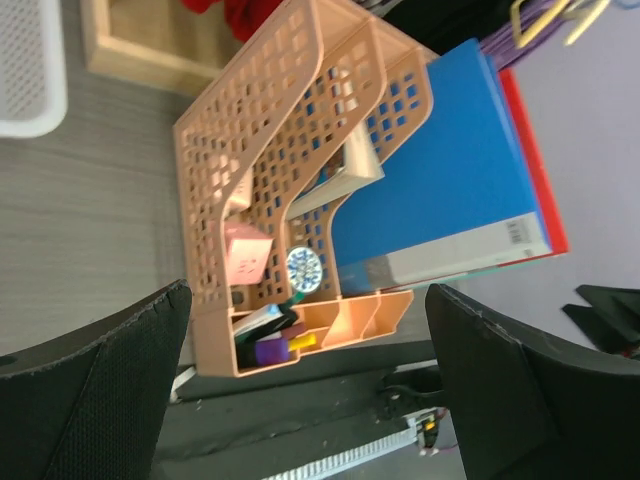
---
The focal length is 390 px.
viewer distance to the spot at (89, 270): 404 mm
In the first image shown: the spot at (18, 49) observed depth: 352 mm
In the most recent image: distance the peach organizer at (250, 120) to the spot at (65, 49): 250 mm
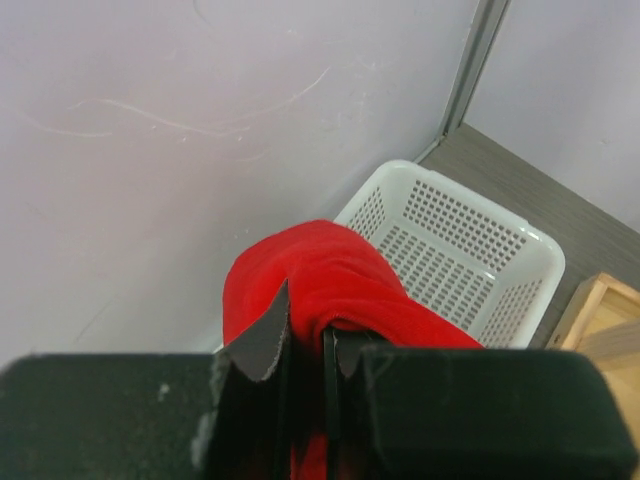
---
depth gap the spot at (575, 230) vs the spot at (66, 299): 300 mm
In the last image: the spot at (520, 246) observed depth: 513 mm
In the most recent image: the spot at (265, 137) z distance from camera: 357 mm
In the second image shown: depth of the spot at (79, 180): 249 mm
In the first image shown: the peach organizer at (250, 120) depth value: 379 mm
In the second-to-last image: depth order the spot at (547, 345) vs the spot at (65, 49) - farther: the spot at (65, 49)
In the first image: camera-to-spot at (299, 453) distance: 512 mm
